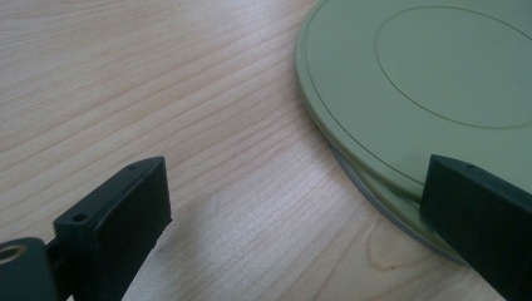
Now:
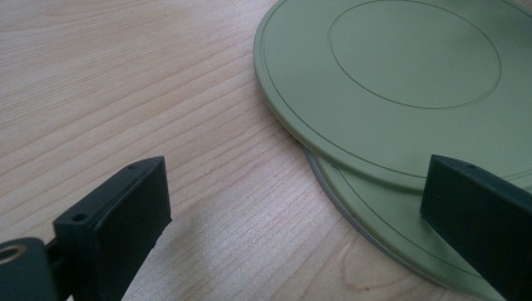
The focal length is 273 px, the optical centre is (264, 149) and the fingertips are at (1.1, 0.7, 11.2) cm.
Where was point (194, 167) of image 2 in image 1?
[217, 151]
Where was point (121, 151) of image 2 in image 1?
[142, 136]
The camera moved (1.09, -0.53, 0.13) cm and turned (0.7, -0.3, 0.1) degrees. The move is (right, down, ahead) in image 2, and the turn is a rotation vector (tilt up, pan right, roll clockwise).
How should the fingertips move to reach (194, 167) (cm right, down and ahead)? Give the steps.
In image 1: (217, 151)
Lens distortion: small
Without the rotation = (217, 151) rotated by (-0.7, 0.3, -0.1) degrees = (218, 154)
Shift in x = 218 - 194 = 24 px
Pixels from centre = 218 - 264 = -46 px
Depth = (focal length × move right - pixels from centre × move ahead) / shift = (273 × 1.09 - (-46) × 0.13) / 24 = (297.57 - (-5.98)) / 24 = 303.55 / 24 = 12.6 cm
Right of the camera = (x - centre x) × depth / focal length = (194 - 264) × 12.6 / 273 = -3.2 cm
Down from the camera = (y - centre y) × depth / focal length = (167 - 149) × 12.6 / 273 = 0.8 cm
From the fingertips = (right, down, depth) - fingertips = (-3.2, 0.8, 12.6) - (1.1, 0.7, 11.2) = (-4.3, 0.1, 1.4) cm
Between the fingers? maybe
